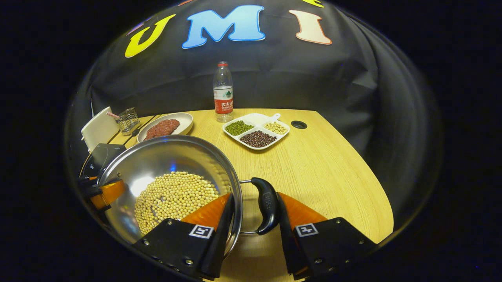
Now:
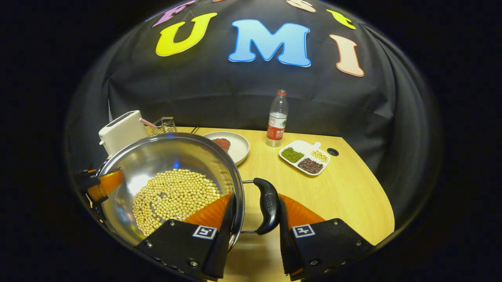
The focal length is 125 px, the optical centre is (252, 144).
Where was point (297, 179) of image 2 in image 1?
[237, 155]
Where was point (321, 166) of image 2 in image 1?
[273, 139]
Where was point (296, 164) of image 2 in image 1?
[238, 137]
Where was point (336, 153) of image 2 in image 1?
[304, 126]
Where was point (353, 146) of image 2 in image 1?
[331, 120]
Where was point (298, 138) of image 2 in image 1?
[255, 111]
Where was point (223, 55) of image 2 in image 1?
[178, 45]
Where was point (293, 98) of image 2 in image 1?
[248, 71]
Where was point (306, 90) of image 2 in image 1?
[260, 62]
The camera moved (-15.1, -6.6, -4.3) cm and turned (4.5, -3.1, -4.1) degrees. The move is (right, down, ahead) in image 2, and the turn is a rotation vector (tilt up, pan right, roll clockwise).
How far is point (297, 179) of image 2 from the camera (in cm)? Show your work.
Same point in image 1: (237, 155)
Lens distortion: too large to triangulate
Depth by eye ≈ 32.8 cm
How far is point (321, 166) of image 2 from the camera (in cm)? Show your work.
Same point in image 1: (273, 139)
Lens distortion: too large to triangulate
Depth by eye ≈ 35.4 cm
